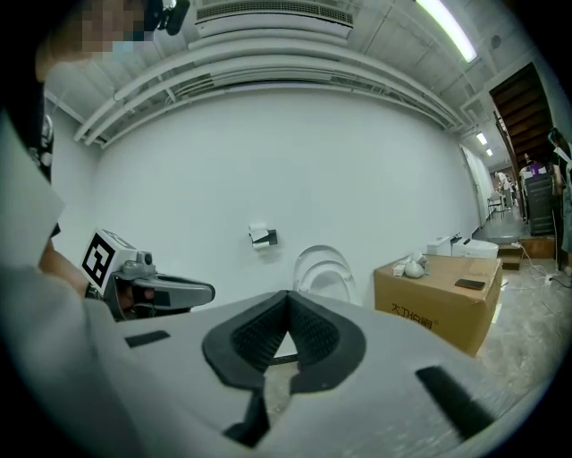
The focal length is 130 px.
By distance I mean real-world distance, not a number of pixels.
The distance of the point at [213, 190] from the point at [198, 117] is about 837 mm.
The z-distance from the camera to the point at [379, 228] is 1030 mm.
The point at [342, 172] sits 1041 mm from the camera.
